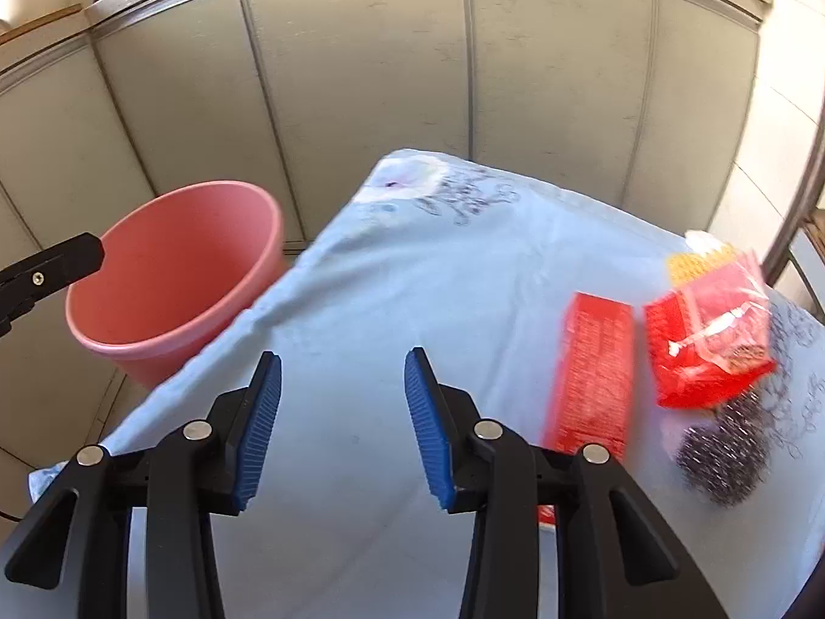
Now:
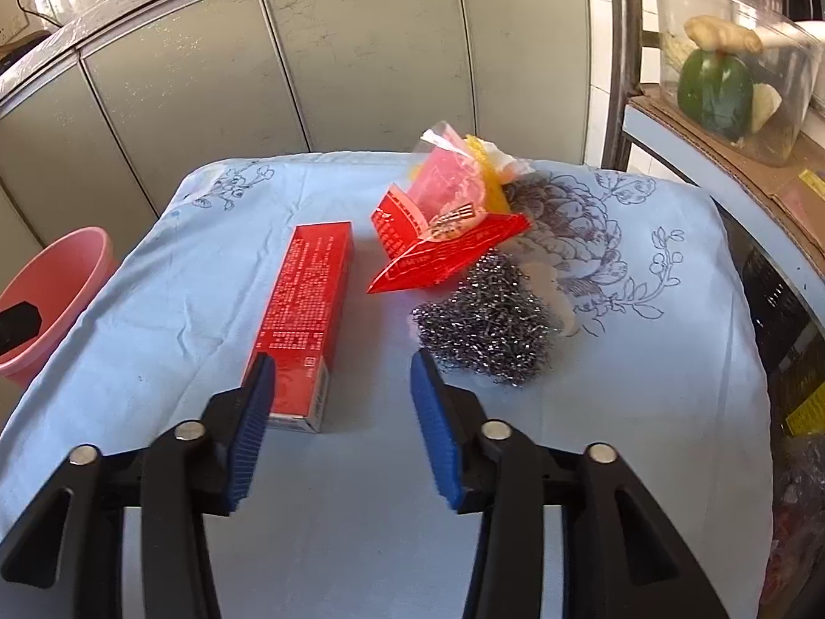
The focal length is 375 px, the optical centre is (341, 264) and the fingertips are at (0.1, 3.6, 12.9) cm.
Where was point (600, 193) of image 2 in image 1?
[788, 329]
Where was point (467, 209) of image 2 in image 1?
[759, 352]
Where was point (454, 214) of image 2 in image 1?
[749, 352]
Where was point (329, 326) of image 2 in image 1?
[623, 433]
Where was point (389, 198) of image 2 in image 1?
[676, 298]
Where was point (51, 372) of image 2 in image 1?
[202, 383]
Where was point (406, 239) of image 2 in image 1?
[673, 342]
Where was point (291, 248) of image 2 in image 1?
[579, 323]
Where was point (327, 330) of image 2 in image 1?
[624, 439]
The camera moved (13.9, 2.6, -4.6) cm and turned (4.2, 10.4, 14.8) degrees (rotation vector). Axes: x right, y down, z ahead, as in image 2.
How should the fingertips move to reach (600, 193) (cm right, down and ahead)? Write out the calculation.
In image 1: (788, 329)
Lens distortion: too large to triangulate
Depth ≈ 23.0 cm
Right of the camera ≈ 19.6 cm
Down from the camera ≈ -5.3 cm
Offset = (right, down, depth) − fingertips = (19.6, -5.3, 23.0) − (0.1, 3.6, 12.9) = (19.5, -8.9, 10.1) cm
Between the fingers? no
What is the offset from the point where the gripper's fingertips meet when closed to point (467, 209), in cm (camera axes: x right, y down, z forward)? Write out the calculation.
In image 1: (759, 352)
Lens distortion: too large to triangulate
Depth ≈ 17.5 cm
Right of the camera ≈ 6.2 cm
Down from the camera ≈ -2.7 cm
Offset = (right, down, depth) − fingertips = (6.2, -2.7, 17.5) − (0.1, 3.6, 12.9) = (6.1, -6.3, 4.6) cm
Between the fingers? no
